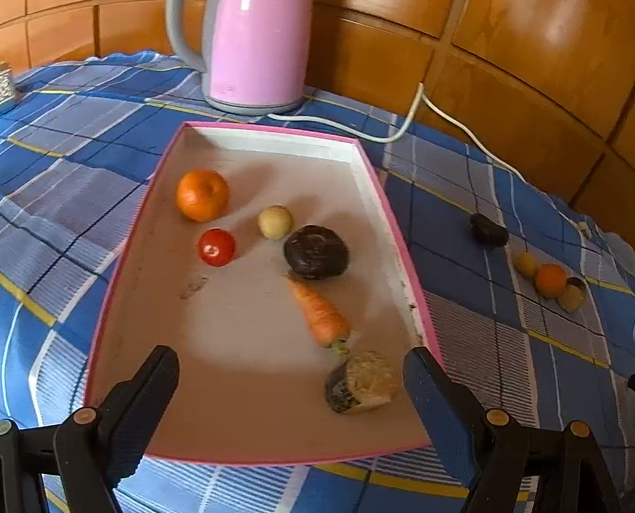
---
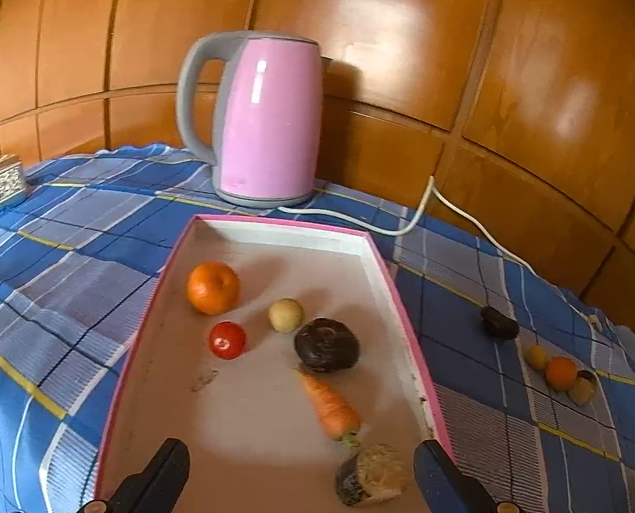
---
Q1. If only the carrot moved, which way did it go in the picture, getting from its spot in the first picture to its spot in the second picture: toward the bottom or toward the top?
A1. Toward the bottom

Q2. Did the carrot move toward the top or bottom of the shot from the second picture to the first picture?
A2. Top

